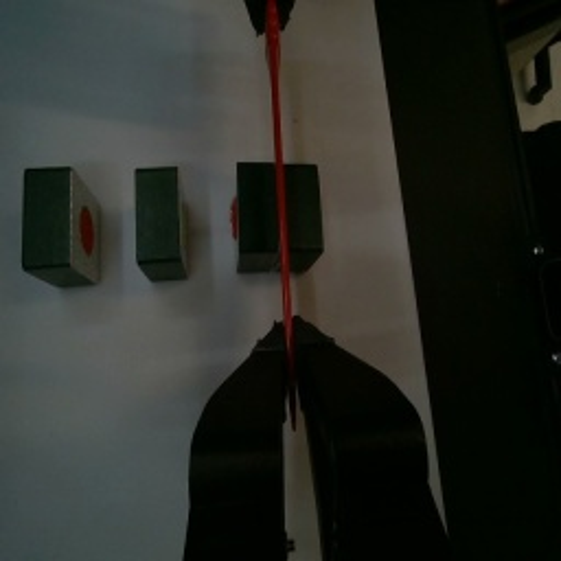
### Pixel (x=161, y=126) — depth in mm? No need to be exact.
179 millimetres

### Out of pixel (x=349, y=126) and pixel (x=93, y=207), which is closer in?
pixel (x=93, y=207)

### Is pixel (x=329, y=226) at less than 77 millimetres from the camera? Write 1 for yes and 0 for no.
0

